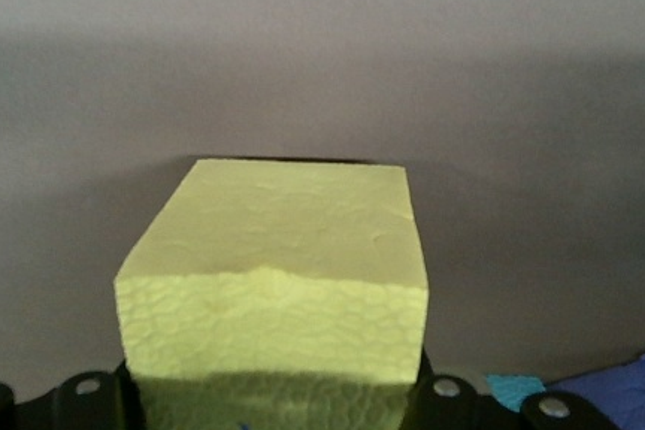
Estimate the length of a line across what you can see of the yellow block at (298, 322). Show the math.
Real span ≈ 5.8 cm
Opposite edges: (120, 322), (424, 322)
Apparent span = 424 − 120 = 304 px
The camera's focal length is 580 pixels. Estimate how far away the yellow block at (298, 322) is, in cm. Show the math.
Distance from the camera = focal length × real span ÷ apparent span = 580 × 5.8 ÷ 304 = 11.1 cm
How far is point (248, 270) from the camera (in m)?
0.106
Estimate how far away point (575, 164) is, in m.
0.182
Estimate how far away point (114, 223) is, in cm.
18.3
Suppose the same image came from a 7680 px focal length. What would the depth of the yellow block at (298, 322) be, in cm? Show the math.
Distance from the camera = focal length × real span ÷ apparent span = 7680 × 5.8 ÷ 304 = 146.5 cm
